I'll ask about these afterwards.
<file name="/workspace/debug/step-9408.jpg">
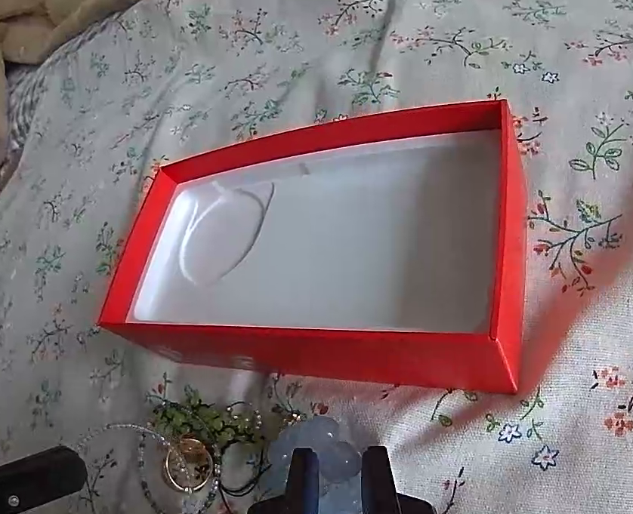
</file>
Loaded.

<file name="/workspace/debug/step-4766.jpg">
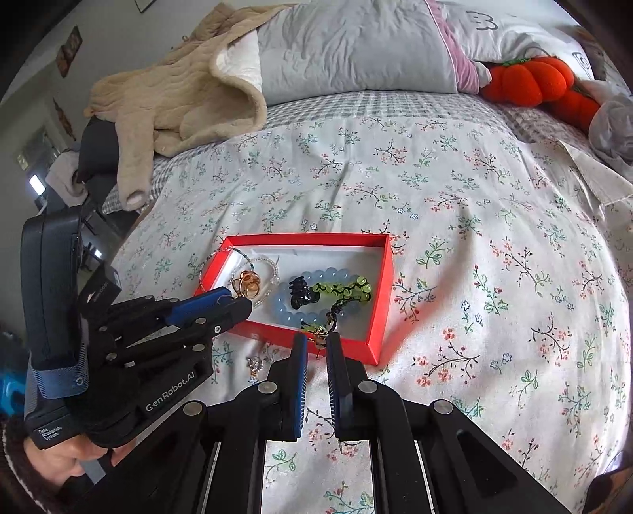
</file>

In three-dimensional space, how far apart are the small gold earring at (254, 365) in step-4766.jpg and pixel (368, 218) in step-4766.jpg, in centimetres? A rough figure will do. 20 centimeters
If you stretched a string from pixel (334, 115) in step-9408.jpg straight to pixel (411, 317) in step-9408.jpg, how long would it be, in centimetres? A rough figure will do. 16 centimeters
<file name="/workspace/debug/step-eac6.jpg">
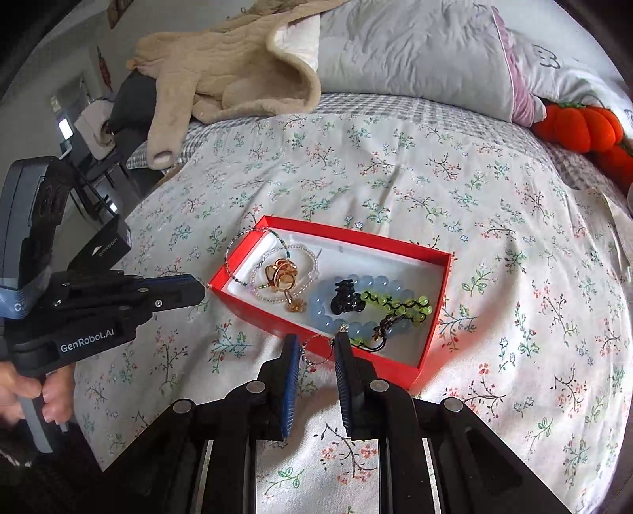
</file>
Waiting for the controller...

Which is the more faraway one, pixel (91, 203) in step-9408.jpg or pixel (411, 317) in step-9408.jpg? pixel (91, 203) in step-9408.jpg
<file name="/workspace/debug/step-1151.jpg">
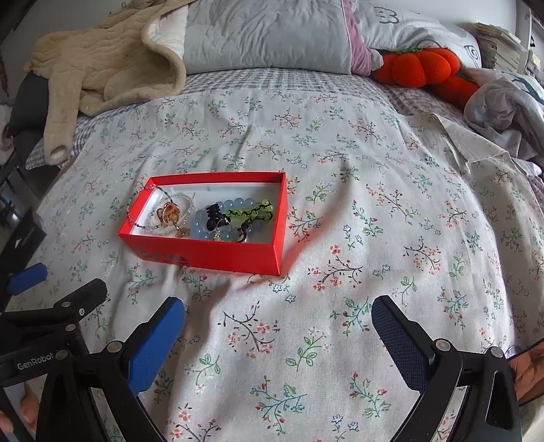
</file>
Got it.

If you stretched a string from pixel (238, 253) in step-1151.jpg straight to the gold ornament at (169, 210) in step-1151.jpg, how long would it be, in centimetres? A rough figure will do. 10 centimeters
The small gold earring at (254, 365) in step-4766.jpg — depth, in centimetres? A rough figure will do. 22 centimeters
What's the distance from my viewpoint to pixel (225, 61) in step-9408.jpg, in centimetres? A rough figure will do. 41 centimeters
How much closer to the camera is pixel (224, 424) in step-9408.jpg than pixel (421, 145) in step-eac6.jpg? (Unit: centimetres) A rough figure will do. 13 centimeters
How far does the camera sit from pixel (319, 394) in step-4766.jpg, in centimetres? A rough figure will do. 18 centimeters
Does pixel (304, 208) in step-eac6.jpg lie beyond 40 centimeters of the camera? no
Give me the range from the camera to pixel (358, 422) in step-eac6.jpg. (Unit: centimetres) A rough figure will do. 7 centimeters
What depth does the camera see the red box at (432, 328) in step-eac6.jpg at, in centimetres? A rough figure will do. 14 centimeters
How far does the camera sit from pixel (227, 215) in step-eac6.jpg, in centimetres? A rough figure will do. 33 centimeters
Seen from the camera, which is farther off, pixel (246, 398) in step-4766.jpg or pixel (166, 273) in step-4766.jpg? pixel (166, 273) in step-4766.jpg
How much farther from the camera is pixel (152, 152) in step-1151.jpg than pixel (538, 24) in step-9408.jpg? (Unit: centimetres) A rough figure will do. 13 centimeters
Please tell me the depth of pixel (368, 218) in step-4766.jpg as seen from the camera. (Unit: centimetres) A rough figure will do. 28 centimeters
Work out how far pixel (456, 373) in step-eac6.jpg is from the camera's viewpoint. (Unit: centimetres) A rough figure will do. 16 centimeters
